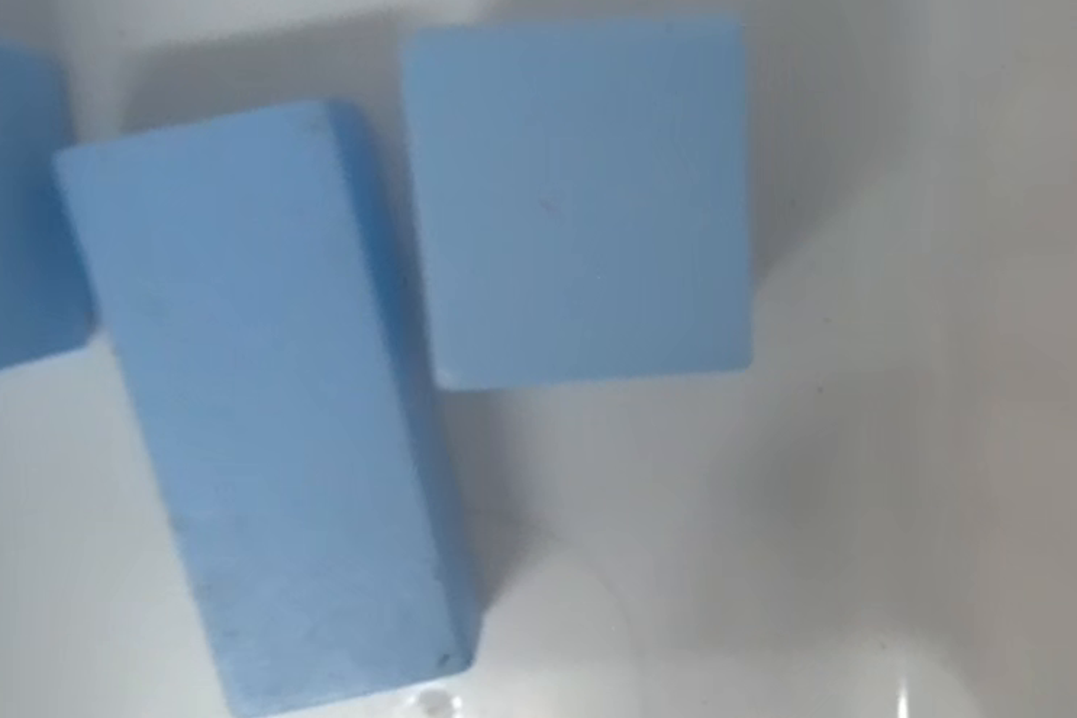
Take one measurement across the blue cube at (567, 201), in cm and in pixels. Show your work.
Physical span ≈ 2.9 cm
Endpoints: (416, 211), (746, 191)
Span in pixels = √((746 - 416)² + (211 - 191)²) = 331 px
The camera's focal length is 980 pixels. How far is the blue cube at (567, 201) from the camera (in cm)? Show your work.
Depth = focal length × physical span / span in pixels = 980 × 2.9 / 331 = 8.6 cm
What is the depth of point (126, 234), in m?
0.097
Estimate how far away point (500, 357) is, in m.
0.091
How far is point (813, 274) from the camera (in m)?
0.119
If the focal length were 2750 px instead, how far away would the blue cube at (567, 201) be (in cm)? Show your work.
Depth = focal length × physical span / span in pixels = 2750 × 2.9 / 331 = 24.1 cm
